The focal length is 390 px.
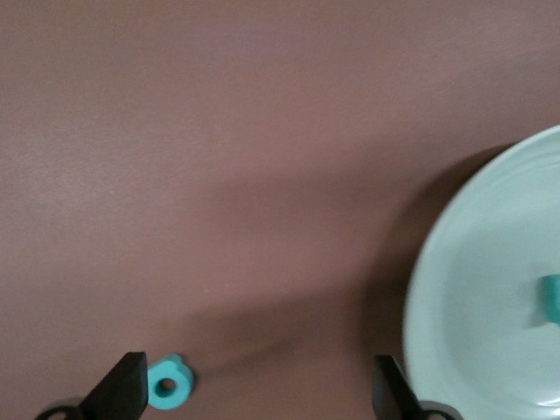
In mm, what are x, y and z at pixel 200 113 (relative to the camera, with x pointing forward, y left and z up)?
(192, 39, 47)

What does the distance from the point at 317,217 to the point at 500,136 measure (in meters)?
0.104

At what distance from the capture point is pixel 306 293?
0.661 feet

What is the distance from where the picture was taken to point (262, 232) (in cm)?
19.8

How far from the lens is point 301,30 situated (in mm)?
190

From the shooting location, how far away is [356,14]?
0.191 meters

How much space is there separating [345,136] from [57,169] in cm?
14.4

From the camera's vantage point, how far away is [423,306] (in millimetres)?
189

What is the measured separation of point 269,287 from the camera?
0.658 ft

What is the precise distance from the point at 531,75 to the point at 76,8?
0.745ft

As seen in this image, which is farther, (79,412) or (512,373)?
(512,373)

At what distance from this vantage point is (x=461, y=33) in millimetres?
193

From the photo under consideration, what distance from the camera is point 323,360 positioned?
0.674 feet

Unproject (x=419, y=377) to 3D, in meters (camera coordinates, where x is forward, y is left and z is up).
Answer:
(0.182, -0.068, -0.081)

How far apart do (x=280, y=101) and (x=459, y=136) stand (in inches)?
3.69

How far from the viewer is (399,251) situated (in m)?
0.201

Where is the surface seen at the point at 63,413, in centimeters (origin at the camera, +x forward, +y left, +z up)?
(10.7, 6.1, -5.7)

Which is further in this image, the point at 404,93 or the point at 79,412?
the point at 404,93

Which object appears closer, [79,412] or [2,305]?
[79,412]

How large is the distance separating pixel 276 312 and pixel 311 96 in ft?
0.369

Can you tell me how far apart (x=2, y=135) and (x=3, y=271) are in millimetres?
68
